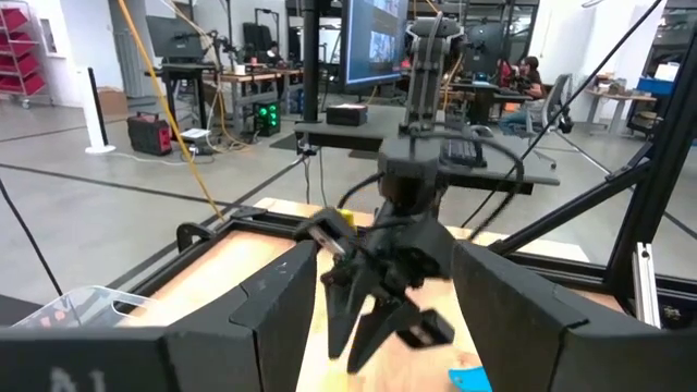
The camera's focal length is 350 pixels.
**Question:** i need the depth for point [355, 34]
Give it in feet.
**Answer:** Looks like 3.2 ft.

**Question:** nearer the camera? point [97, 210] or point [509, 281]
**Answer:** It looks like point [509, 281] is nearer.

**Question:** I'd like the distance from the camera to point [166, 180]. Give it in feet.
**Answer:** Estimated at 11.1 ft.

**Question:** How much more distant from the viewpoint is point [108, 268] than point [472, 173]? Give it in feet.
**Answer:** Estimated 3.4 ft.

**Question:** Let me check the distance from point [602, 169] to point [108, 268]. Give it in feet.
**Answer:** It's about 16.5 ft.

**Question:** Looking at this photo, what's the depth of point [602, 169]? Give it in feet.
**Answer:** 13.9 ft.

